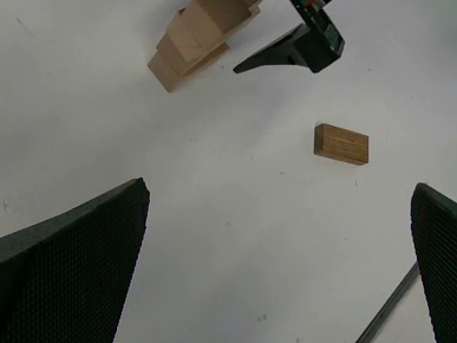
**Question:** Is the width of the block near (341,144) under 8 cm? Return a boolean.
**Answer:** true

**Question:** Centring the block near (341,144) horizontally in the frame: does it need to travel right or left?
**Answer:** left

